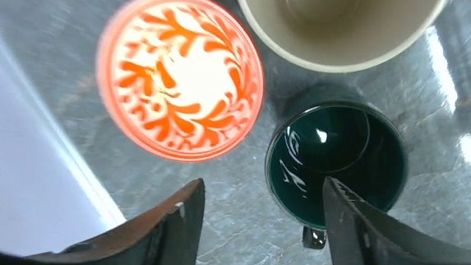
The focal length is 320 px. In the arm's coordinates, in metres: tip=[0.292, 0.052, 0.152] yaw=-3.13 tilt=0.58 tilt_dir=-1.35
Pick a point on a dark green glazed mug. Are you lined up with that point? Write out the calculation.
Dark green glazed mug: at (330, 133)
Where the gripper would land: (276, 149)
Offset right in the picture ≈ 0.038 m
Offset up in the picture ≈ -0.011 m (measured in the arm's xy plane; from this camera angle, the point appears above the landing spot)
Picture right, in the arm's axes = (cos(yaw), sin(yaw)) = (cos(-3.13), sin(-3.13)) = (-1.000, -0.012)
Picture up, in the arm's axes = (-sin(yaw), cos(yaw)) = (0.012, -1.000)
Move = offset right × picture right + offset up × picture up = 0.038 × (-1.000, -0.012) + (-0.011) × (0.012, -1.000) = (-0.038, 0.011) m
Target = tip + move = (0.292, 0.052) + (-0.038, 0.011) = (0.254, 0.063) m
Length of the move = √((-0.038)² + 0.011²) = 0.040 m
Lined up (within 0.02 m)? 0.040 ≥ 0.02, so no
